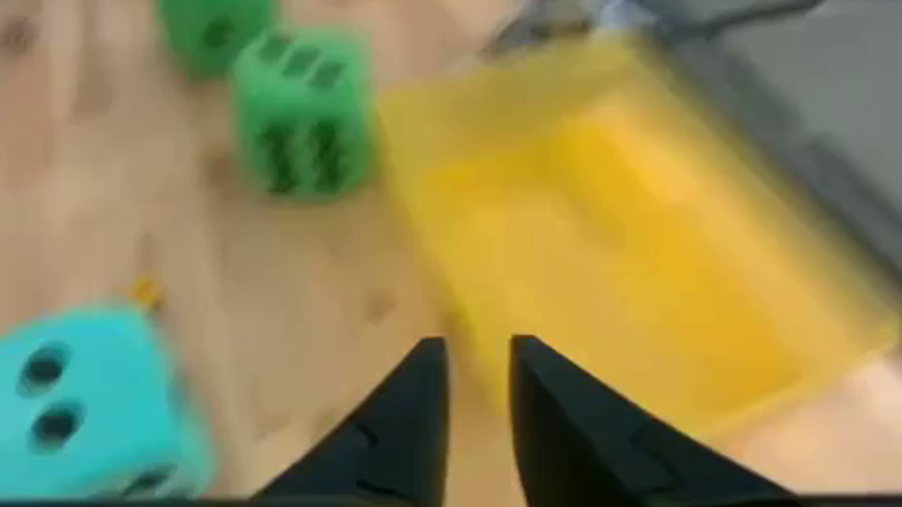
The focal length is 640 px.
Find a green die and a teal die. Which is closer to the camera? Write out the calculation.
Green die: at (302, 95), depth ≈ 35.9 cm
Teal die: at (74, 424), depth ≈ 24.5 cm
Comparison: 24.5 < 35.9
Answer: teal die
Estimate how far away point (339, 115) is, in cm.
36.4
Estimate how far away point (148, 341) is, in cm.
26.9
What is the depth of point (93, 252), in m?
0.388
